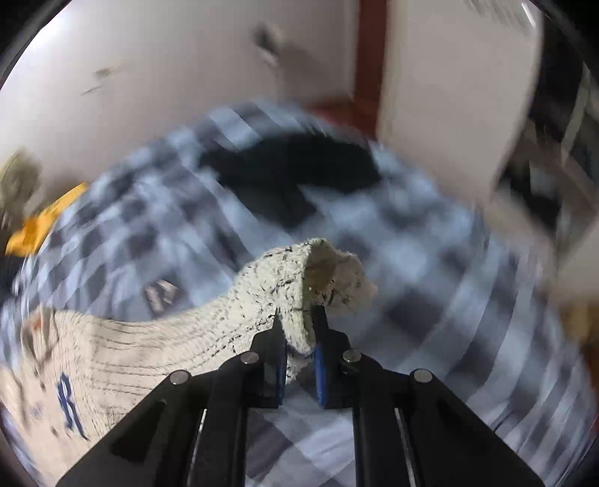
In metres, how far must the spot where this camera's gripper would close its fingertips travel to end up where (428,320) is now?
0.307

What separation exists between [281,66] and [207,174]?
1.927 meters

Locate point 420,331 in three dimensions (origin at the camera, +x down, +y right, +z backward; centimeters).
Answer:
(12.8, 19.7, -32.5)

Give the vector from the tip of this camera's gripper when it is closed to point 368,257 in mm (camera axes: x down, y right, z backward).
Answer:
(-29, 123, -280)

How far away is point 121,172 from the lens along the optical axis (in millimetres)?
610

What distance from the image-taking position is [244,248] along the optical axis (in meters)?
0.435

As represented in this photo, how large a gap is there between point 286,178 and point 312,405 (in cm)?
48.8

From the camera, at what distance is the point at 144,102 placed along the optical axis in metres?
1.215

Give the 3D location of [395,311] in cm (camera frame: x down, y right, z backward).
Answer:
(9.5, 15.6, -34.8)

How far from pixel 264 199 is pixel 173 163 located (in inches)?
17.16

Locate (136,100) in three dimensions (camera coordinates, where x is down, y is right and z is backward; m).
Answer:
(-1.223, -1.320, -1.155)

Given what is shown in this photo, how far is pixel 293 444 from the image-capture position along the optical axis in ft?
0.770

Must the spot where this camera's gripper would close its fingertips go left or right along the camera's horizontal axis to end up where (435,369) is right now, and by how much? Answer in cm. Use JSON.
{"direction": "right", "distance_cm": 21.2}

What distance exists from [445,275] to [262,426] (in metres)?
0.414

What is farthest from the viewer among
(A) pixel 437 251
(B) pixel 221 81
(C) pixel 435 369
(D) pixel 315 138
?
(B) pixel 221 81

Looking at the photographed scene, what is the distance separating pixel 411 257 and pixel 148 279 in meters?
0.538

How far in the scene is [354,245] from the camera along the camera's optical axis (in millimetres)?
427

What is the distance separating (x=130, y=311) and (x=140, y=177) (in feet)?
1.719

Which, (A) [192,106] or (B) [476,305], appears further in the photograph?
(A) [192,106]

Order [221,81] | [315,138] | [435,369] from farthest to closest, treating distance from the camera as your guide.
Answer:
[221,81] → [315,138] → [435,369]

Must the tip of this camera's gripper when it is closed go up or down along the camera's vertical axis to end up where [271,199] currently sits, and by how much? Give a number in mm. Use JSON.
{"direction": "up", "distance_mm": 160}

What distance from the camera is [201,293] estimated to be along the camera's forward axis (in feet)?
1.263

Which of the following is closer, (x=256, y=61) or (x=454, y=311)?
(x=454, y=311)

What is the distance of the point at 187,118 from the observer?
5.124 ft

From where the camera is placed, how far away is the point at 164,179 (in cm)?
62.0

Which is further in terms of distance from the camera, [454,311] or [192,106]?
[192,106]

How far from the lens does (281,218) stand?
475 mm
